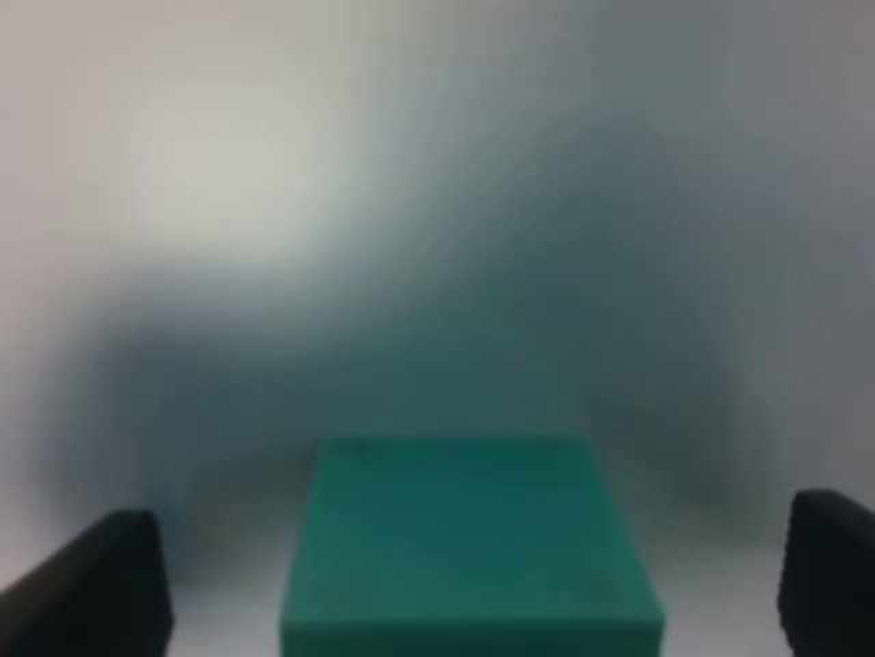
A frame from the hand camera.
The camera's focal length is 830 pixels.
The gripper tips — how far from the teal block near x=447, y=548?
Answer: 1.9 centimetres, roughly.
